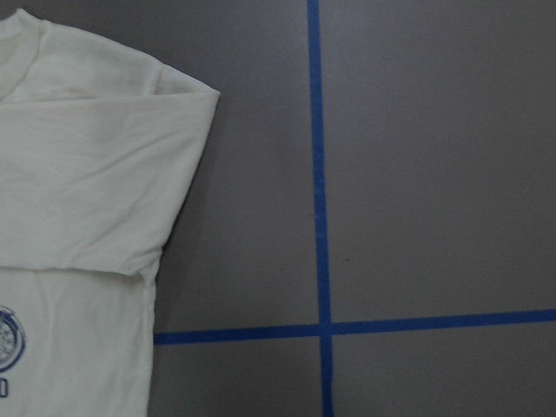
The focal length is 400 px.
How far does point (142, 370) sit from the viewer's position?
32.4cm

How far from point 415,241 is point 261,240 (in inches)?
5.08

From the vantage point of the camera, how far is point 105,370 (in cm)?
32.2

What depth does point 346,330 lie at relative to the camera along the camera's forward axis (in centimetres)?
33.3

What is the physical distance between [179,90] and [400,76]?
0.617 ft

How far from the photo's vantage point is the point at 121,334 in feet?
1.065

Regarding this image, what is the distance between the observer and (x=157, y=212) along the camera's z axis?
0.324m

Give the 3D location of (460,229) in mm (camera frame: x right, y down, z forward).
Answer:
(152, 19, 338)

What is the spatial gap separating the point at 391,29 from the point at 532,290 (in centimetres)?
25.2

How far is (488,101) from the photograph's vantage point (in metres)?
0.344

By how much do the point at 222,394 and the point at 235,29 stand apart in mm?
307

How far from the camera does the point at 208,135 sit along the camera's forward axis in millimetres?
335

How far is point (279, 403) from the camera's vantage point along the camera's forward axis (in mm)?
329

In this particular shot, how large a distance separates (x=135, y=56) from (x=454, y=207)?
11.72 inches

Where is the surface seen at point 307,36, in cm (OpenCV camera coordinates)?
(2.5, -14.7, 34.5)

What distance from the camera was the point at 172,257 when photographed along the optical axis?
334 mm

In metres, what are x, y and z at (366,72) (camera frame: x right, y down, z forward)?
(0.075, -0.115, 0.344)

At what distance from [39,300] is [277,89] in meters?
0.262
